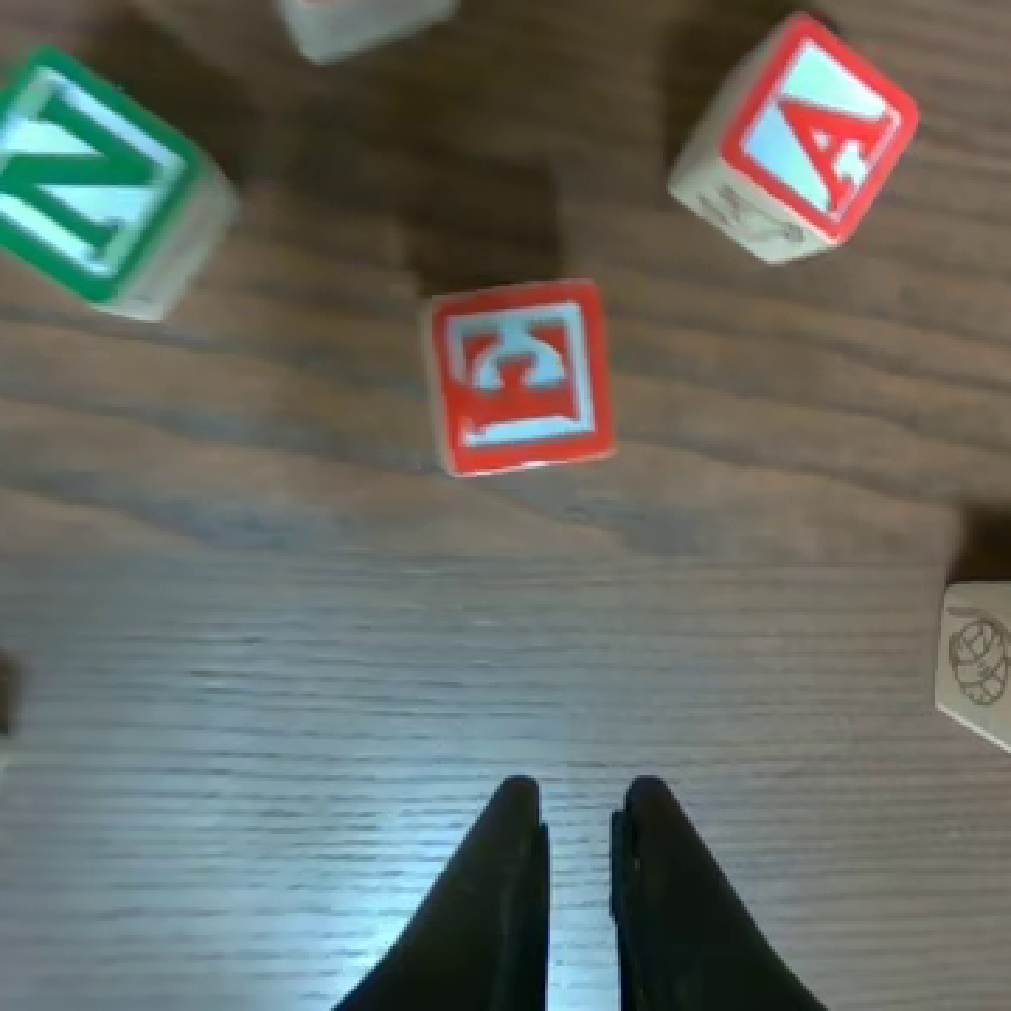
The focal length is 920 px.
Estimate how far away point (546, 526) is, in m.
0.188
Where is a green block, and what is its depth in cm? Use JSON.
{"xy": [77, 181], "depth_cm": 13.6}
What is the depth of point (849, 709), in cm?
20.7
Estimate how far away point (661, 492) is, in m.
0.192
